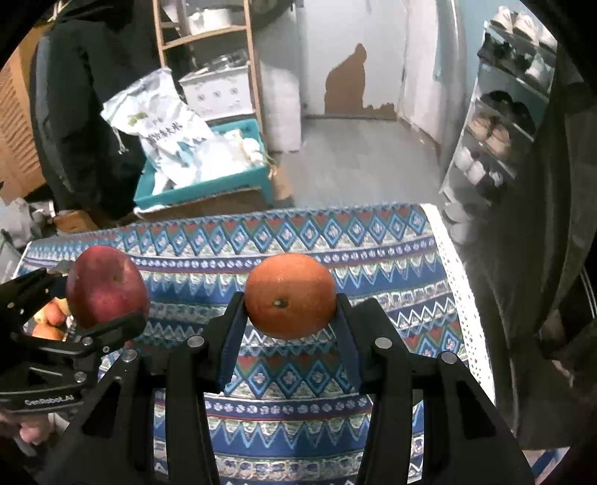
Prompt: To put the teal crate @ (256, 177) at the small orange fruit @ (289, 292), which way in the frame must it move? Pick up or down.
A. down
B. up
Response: A.

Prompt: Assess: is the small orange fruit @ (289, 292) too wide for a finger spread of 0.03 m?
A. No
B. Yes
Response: B.

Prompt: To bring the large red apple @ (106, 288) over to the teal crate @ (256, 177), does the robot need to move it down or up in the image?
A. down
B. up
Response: B.

